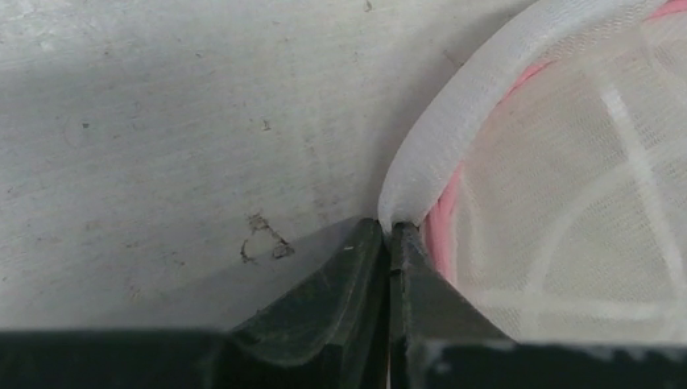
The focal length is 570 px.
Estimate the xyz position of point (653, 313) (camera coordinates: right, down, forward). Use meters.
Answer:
(0.086, 0.033, 0.150)

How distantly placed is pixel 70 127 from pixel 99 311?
39 mm

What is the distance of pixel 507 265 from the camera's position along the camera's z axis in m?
0.154

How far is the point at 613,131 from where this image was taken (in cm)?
14.8

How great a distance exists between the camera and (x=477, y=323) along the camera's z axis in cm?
8.2

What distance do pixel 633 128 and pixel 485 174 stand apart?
4.3 centimetres

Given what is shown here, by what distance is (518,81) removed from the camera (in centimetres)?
15.1

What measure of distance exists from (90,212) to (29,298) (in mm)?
20

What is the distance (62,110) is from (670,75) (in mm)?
151

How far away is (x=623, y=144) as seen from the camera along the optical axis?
148 millimetres

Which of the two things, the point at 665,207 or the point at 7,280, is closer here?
the point at 7,280

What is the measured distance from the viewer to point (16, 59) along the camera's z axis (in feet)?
0.368

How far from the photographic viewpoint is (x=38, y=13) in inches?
4.42

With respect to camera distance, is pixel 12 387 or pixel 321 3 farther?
pixel 321 3

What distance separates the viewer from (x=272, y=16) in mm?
132

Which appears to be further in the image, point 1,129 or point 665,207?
point 665,207

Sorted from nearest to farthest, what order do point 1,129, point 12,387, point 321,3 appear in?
1. point 12,387
2. point 1,129
3. point 321,3

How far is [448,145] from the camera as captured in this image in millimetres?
142

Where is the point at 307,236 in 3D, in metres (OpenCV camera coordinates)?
(-0.008, 0.010, 0.145)

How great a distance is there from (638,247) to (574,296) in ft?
0.073

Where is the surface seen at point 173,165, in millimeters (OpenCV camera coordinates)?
(-36, -6, 128)

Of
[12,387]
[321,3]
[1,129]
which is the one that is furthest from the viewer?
[321,3]

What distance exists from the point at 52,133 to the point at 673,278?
0.506 ft
